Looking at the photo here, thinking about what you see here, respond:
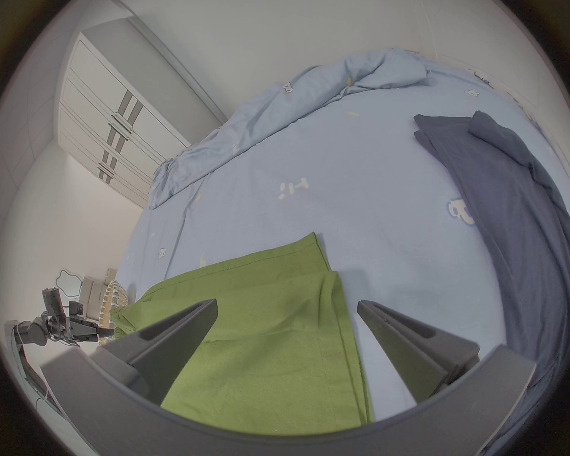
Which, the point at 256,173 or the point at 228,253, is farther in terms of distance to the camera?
the point at 256,173

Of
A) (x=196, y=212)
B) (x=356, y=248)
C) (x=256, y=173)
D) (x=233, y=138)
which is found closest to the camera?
(x=356, y=248)

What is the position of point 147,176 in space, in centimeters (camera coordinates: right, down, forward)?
(-139.1, -52.8, 118.5)

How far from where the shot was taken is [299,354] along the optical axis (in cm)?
11.6

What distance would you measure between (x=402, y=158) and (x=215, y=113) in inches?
62.96

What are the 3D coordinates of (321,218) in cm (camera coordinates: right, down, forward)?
(4.5, -1.2, 18.2)

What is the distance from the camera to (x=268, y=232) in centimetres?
21.1

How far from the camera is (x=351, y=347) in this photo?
103 millimetres

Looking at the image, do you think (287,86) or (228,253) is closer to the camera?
(228,253)

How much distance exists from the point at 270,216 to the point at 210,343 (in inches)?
7.55

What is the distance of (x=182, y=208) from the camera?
1.408 ft

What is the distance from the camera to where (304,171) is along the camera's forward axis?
0.782ft

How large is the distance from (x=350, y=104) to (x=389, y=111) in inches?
4.38

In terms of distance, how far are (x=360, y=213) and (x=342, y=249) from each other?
47 mm

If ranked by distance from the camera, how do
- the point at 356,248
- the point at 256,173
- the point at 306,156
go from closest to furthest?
the point at 356,248 → the point at 306,156 → the point at 256,173

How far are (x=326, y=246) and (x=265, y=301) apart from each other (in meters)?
0.087

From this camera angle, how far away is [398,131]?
0.617 feet

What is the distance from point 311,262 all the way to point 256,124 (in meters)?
0.412

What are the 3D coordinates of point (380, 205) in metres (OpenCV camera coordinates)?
(0.107, -0.025, 0.153)

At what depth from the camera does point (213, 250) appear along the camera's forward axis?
0.251 m

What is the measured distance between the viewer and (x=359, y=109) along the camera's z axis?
0.265 m

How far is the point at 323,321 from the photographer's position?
0.123 metres

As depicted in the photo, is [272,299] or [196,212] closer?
[272,299]
